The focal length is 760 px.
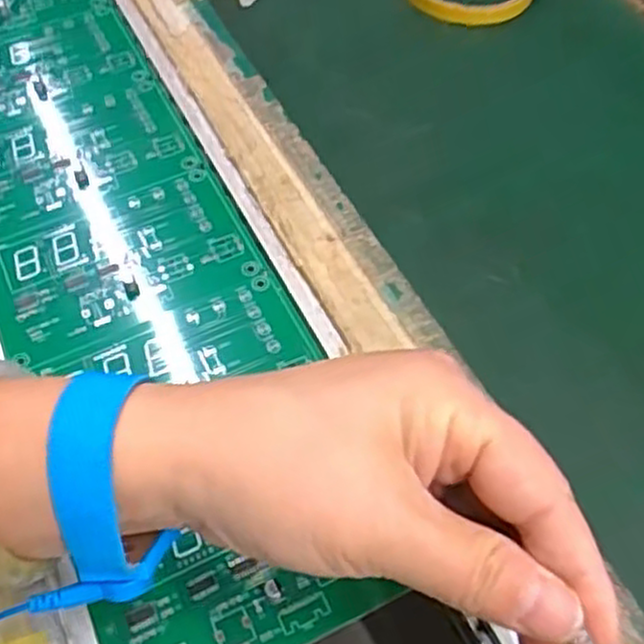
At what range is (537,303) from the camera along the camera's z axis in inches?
13.68

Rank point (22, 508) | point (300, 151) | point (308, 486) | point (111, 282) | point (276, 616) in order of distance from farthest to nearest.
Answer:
point (300, 151) > point (111, 282) > point (276, 616) > point (22, 508) > point (308, 486)

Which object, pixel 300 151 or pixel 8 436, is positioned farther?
pixel 300 151

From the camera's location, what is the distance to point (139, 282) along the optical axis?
0.35 metres

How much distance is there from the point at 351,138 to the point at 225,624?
24.5 cm

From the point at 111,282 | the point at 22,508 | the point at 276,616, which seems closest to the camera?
the point at 22,508

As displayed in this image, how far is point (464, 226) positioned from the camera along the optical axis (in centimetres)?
36.9

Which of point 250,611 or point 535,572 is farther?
point 250,611

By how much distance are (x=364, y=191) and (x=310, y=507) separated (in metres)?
0.22

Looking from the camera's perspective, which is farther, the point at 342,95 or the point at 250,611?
the point at 342,95

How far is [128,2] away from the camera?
1.515ft

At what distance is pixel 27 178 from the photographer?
1.259 feet

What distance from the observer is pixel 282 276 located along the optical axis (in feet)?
1.16

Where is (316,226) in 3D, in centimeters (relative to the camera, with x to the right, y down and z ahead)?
(-0.3, -4.5, 35.8)

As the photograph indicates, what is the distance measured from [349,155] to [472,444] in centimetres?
22.7

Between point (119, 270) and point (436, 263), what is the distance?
147mm

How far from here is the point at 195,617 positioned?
0.27 meters

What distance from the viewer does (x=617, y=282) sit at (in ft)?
1.17

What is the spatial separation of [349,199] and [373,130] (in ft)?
0.18

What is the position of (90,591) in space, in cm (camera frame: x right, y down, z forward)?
(-7.0, 8.2, 23.0)

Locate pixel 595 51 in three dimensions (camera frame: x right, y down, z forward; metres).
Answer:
(0.155, -0.154, 0.439)

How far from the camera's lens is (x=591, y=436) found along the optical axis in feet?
1.03

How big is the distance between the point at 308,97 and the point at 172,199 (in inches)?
3.72
